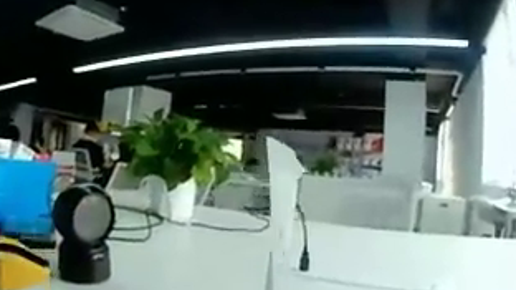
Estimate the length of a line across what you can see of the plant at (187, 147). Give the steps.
Real size ≈ 28.3 cm
Endpoints: (131, 155), (226, 142)
Size in the image = √((226 - 131)² + (155 - 142)²) = 96 px
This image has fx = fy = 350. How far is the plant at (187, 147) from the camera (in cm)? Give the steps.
Depth = focal length × real size / size in the image = 350 × 28.3 / 96 = 103.2 cm
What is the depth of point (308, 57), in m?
4.744
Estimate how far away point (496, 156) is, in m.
3.058
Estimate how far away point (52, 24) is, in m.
3.497
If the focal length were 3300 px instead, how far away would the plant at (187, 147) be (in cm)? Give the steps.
Depth = focal length × real size / size in the image = 3300 × 28.3 / 96 = 972.8 cm
